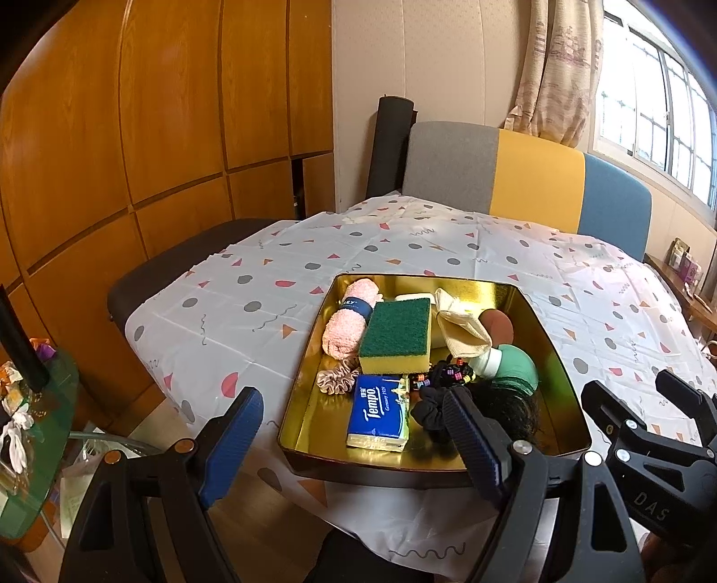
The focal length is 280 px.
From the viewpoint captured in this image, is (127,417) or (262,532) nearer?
(262,532)

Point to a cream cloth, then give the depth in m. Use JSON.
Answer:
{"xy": [460, 325], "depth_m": 0.276}

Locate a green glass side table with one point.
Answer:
[49,442]

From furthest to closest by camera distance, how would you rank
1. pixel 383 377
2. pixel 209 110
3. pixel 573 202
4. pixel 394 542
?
pixel 573 202, pixel 209 110, pixel 383 377, pixel 394 542

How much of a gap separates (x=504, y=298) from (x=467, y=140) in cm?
86.4

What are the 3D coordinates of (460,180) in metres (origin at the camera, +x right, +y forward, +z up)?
(0.429, 0.947, 0.525)

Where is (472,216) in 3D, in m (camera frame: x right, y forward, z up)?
(0.393, 0.805, 0.315)

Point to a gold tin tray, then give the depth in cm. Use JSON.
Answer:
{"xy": [560, 368], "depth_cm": 23.1}

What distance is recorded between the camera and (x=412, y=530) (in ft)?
0.568

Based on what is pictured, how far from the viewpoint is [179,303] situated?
441 millimetres

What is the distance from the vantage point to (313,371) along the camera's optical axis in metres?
0.298

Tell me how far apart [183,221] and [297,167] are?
0.646 m

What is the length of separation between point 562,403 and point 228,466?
0.301m

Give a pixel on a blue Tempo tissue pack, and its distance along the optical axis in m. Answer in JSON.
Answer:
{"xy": [379, 413], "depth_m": 0.234}

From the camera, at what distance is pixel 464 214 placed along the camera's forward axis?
2.670 ft

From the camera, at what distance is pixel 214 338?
36.2 cm

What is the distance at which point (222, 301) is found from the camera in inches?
17.32

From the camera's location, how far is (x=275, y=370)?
0.313 metres

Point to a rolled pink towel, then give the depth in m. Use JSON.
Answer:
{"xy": [350, 319], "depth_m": 0.329}

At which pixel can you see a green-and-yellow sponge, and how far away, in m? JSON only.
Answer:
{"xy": [397, 337], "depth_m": 0.279}

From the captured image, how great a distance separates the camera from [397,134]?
1.052 meters

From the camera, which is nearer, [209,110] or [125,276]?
[125,276]

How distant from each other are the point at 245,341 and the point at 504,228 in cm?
74.9
